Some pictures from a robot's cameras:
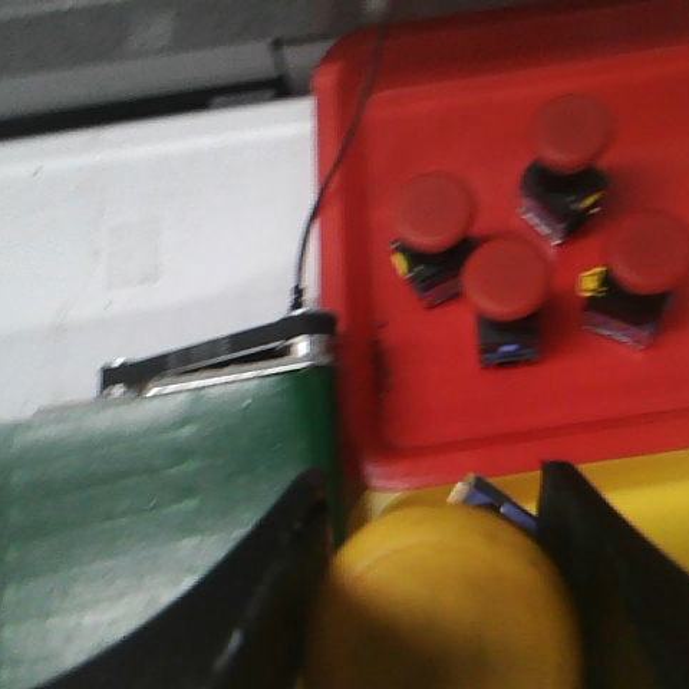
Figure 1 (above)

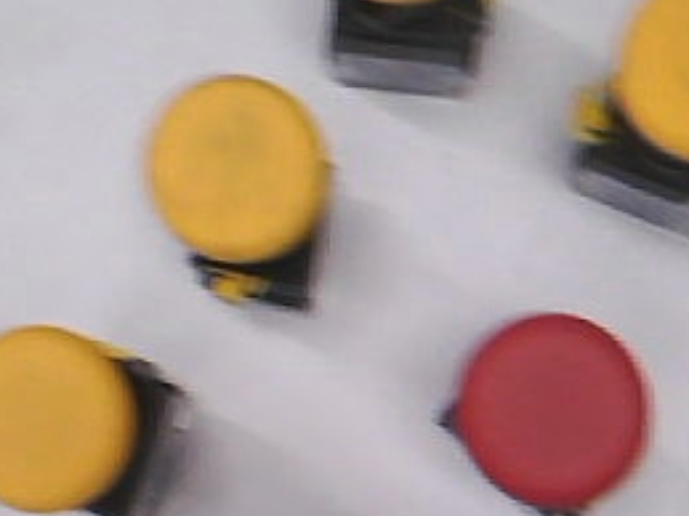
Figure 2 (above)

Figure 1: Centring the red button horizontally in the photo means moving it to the left.
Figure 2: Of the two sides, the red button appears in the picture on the right.
